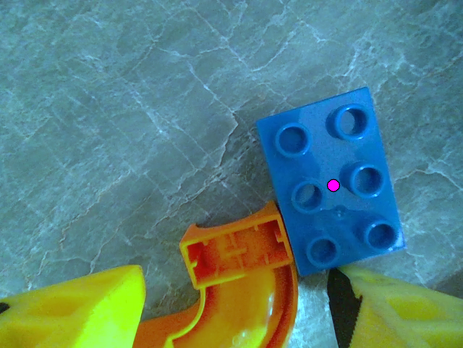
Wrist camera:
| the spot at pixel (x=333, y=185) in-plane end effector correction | 0.028 meters to the right, 0.035 meters up |
